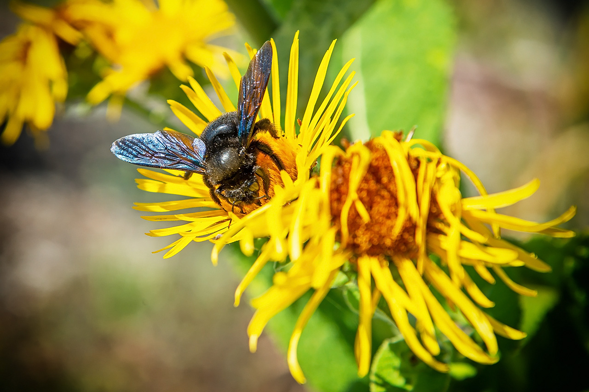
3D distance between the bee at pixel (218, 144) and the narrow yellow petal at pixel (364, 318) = 5cm
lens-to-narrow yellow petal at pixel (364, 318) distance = 10cm
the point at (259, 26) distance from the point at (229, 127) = 3cm
